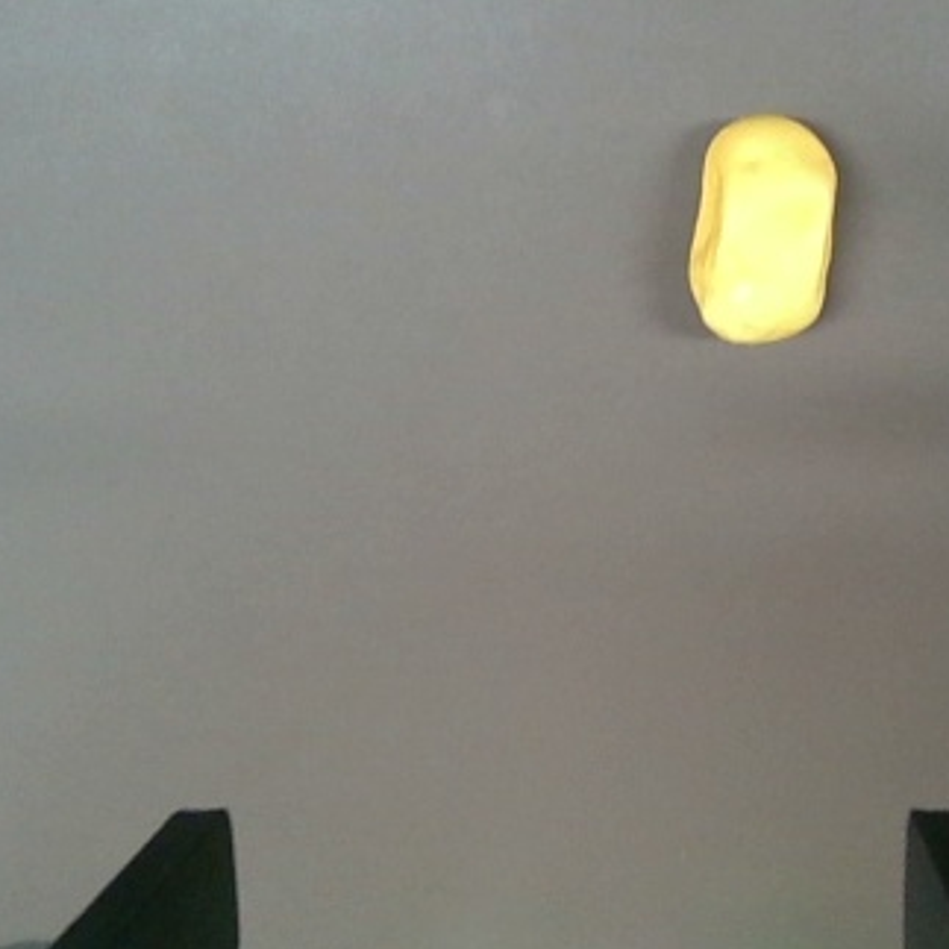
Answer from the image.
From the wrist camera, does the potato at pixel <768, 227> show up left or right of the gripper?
Looks like right.
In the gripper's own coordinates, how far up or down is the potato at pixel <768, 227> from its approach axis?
It's 0.127 meters up.
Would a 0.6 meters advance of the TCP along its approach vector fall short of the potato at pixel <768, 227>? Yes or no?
No.
